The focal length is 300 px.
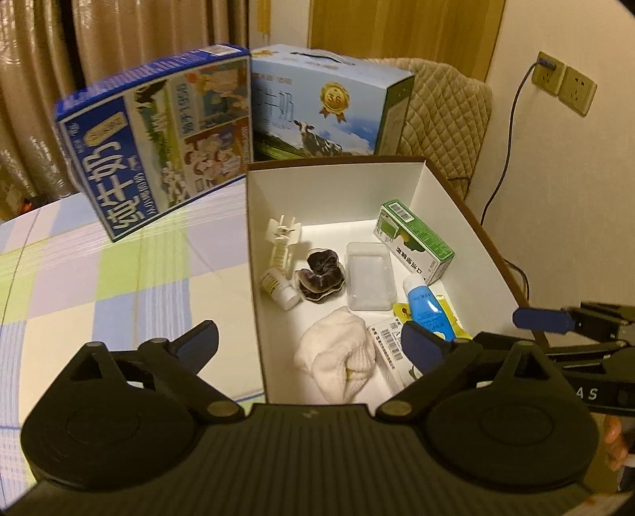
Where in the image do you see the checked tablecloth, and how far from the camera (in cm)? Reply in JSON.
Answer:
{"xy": [99, 286], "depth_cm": 34.2}

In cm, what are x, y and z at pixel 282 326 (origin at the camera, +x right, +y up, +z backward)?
(-3.1, -8.5, -33.0)

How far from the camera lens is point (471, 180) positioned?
0.778m

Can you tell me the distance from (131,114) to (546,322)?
48.2cm

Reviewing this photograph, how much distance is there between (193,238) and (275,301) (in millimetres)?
166

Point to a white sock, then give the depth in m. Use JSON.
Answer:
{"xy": [337, 357], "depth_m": 0.252}

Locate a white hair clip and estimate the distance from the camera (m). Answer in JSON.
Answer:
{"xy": [282, 242], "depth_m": 0.359}

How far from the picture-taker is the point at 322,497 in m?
0.037

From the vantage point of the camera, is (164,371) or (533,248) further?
(533,248)

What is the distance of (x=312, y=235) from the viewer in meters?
0.422

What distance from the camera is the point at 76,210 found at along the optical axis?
0.435 m

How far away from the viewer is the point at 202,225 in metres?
0.427

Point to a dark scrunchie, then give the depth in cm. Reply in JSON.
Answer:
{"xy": [322, 274], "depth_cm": 34.0}

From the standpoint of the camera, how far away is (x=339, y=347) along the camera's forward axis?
25.8 cm

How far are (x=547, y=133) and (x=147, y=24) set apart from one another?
1.439 meters

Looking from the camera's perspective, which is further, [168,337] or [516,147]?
[516,147]

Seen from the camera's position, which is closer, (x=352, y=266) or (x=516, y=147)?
(x=352, y=266)

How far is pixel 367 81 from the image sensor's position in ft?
1.085

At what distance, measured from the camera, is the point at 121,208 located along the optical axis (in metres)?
0.368

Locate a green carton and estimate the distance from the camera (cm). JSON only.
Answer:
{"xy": [415, 242], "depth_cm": 35.8}

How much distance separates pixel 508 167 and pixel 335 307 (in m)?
0.643

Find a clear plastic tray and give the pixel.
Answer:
[369, 276]

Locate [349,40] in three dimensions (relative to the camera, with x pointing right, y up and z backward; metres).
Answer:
(0.076, 0.405, -0.462)
